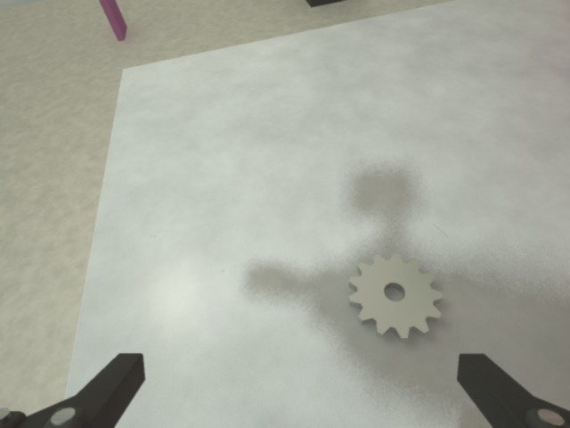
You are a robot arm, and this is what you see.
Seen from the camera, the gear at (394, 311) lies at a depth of 8.5 in.
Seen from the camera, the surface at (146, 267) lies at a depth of 10.5 in.
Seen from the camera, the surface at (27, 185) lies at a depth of 65.1 in.
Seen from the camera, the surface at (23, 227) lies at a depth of 57.9 in.
